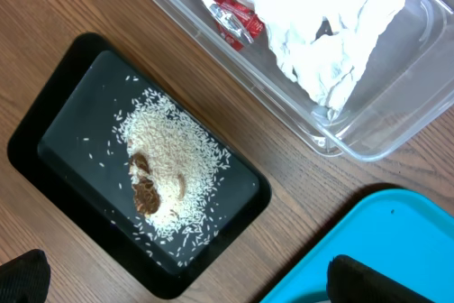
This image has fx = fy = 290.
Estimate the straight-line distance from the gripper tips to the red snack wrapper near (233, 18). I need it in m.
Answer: 0.247
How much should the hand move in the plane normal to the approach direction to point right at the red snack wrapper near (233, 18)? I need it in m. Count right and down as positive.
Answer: 0.040, -0.074
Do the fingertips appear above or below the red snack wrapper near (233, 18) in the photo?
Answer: below
